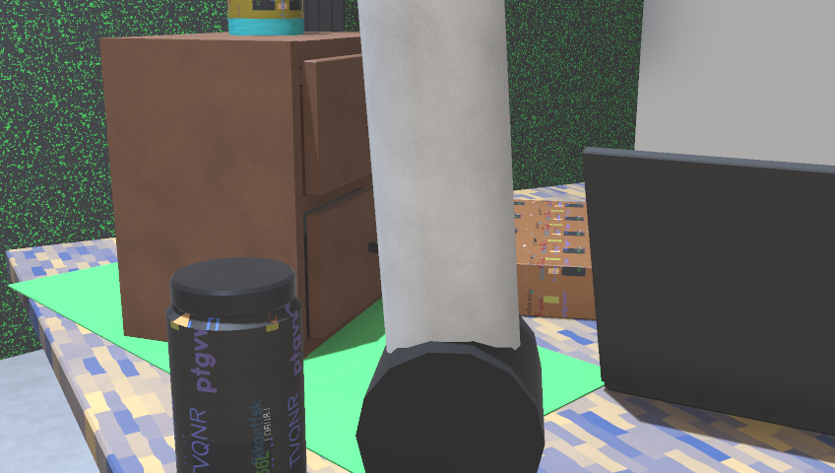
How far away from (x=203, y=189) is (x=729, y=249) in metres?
0.41

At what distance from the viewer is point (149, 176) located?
0.75m

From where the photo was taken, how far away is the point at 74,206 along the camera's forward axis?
10.415 ft

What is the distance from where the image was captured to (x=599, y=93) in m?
5.29

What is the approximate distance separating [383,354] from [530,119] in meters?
4.56

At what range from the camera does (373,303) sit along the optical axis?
2.901 feet

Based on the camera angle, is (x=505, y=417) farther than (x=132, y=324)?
No

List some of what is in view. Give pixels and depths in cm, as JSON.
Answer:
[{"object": "jar", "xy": [236, 368], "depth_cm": 47.0}]

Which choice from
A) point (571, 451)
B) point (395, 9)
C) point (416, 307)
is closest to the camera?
point (395, 9)

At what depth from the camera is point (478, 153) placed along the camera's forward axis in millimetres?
361

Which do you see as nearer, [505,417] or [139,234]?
[505,417]

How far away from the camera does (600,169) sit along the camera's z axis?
57.9 cm

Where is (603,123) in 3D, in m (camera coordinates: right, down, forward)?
(1.105, -0.671, 5.372)

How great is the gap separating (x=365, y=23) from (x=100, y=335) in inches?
21.07

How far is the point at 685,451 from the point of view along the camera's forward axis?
1.952 feet

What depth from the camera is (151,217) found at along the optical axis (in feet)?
2.48

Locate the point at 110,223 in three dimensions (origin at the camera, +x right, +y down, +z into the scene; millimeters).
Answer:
(-1116, -48, 3282)

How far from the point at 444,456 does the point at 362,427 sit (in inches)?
1.43
